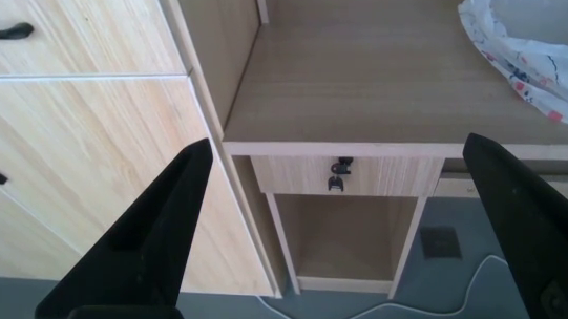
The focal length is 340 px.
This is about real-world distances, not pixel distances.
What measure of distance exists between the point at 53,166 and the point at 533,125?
0.742 meters

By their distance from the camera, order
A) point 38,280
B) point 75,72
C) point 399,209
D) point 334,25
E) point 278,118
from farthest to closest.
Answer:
point 38,280
point 399,209
point 334,25
point 278,118
point 75,72

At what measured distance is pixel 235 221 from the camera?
26.13 inches

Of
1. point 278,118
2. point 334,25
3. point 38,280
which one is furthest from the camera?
point 38,280

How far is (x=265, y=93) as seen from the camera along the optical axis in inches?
21.47

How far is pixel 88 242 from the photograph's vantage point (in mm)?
833

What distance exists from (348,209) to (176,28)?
2.625ft

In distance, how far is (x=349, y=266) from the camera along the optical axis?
37.46 inches

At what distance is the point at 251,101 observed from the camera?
537 mm

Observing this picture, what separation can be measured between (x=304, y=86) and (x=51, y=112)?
1.181 ft

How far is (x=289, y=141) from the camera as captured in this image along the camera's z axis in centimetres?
47.4

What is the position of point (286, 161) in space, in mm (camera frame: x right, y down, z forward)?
(4, 3, 516)

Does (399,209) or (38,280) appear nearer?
(399,209)

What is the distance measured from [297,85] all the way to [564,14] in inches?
17.60

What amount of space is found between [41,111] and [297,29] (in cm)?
43.5

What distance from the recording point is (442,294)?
3.255 ft

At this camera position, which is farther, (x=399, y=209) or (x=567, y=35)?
(x=399, y=209)

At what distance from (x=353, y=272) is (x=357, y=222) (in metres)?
0.149

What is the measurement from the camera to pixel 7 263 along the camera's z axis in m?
1.043

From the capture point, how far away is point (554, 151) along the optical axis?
426mm

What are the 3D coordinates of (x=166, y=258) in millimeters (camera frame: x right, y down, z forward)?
(-32, 27, 96)

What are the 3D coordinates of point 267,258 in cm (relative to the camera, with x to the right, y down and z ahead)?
(-3.8, 23.3, 80.5)
